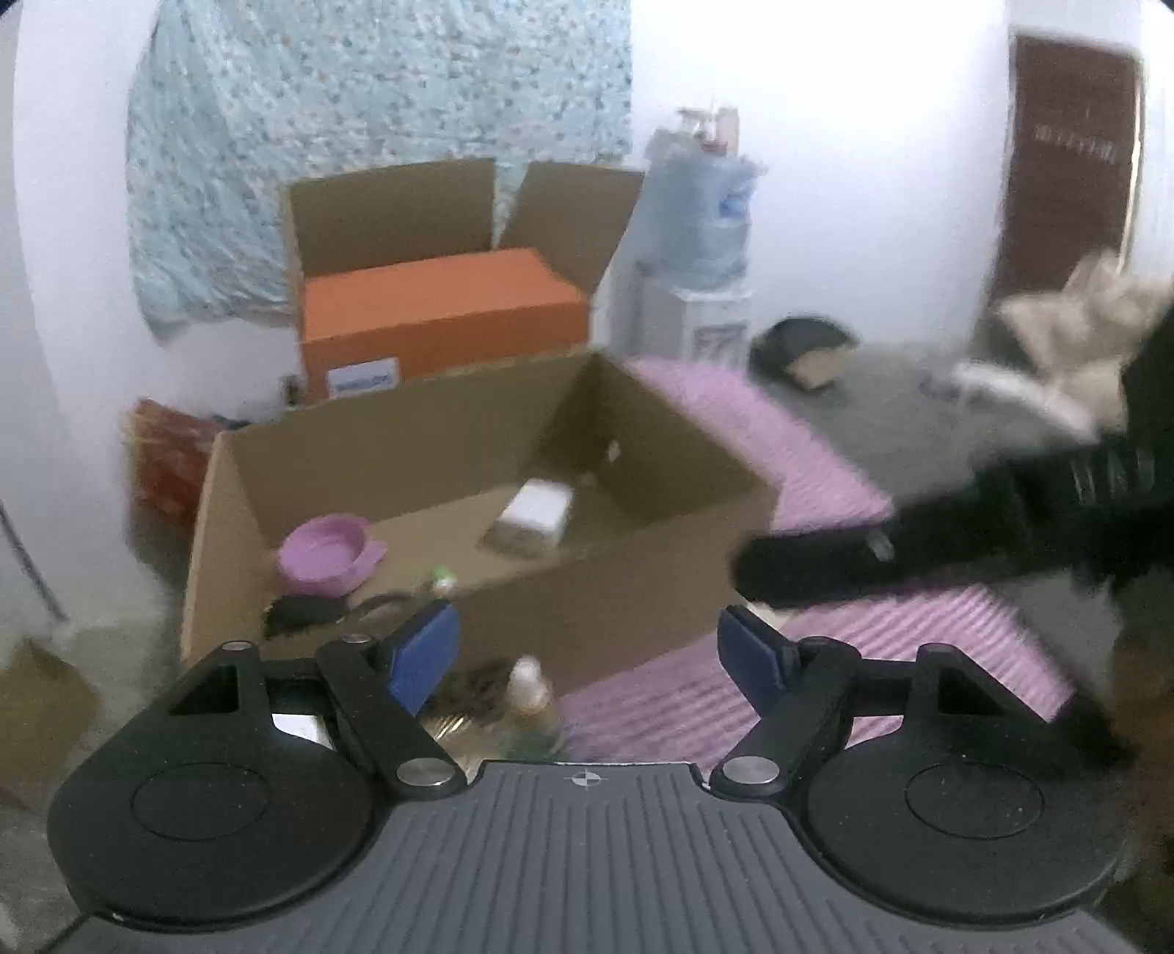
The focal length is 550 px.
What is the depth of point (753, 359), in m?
1.927
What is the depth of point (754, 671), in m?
0.105
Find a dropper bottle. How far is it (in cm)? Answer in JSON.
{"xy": [530, 696], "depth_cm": 20.7}
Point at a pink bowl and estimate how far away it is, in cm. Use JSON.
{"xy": [326, 550], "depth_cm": 38.2}
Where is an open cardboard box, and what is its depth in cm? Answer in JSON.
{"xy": [646, 592], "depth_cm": 28.2}
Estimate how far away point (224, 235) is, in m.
1.054
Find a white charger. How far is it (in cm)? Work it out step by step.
Position in the image: (530, 515)
Edges: (516, 555), (545, 481)
Apparent size = sqrt((545 - 516)^2 + (555 - 481)^2) = 79 px
Physical size: about 6.2 cm
Distance from the camera = focal length * physical size / apparent size = 550 * 6.2 / 79 = 43.2 cm
